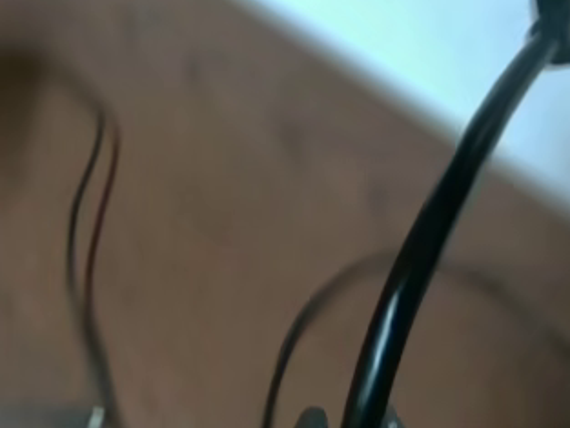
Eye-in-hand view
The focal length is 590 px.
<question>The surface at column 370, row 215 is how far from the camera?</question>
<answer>The z-distance from the camera to the surface at column 370, row 215 is 46.0 centimetres.</answer>
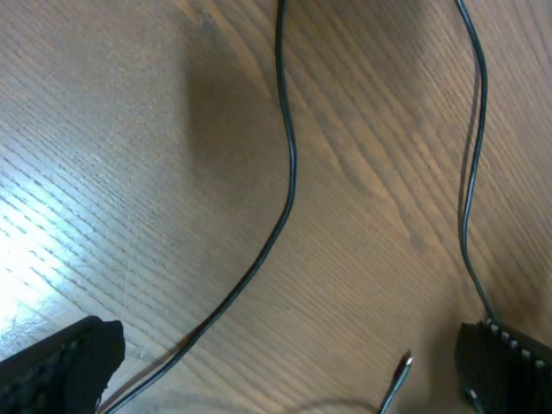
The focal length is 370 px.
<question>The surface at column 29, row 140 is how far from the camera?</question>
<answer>The z-distance from the camera to the surface at column 29, row 140 is 20.8 centimetres.</answer>
